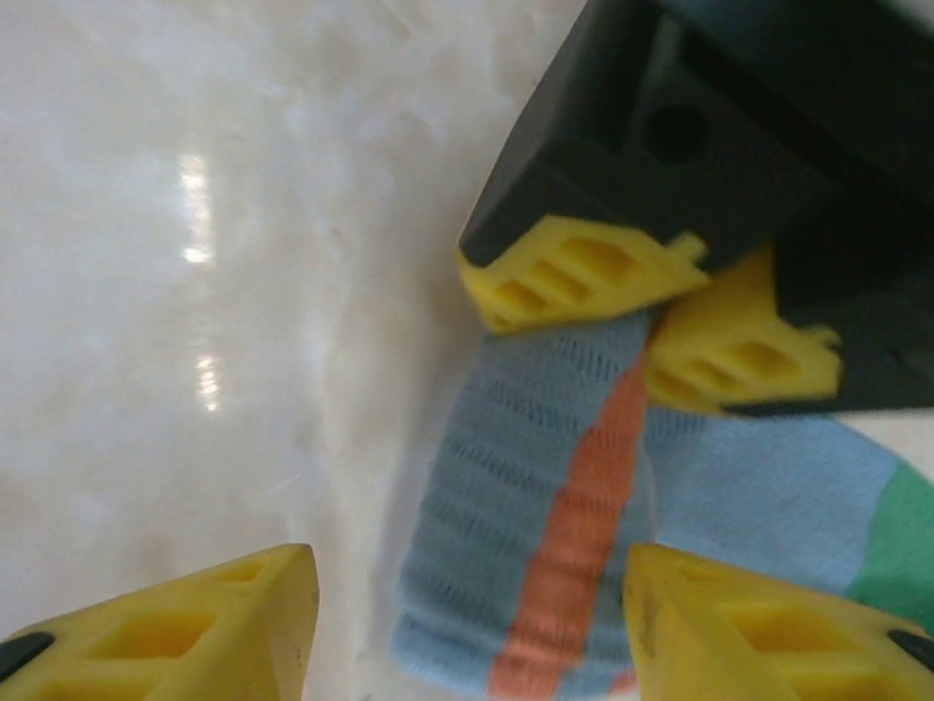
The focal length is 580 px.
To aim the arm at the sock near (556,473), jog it 14 mm to the right and 14 mm up.
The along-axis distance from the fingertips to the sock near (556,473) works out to 8 mm.
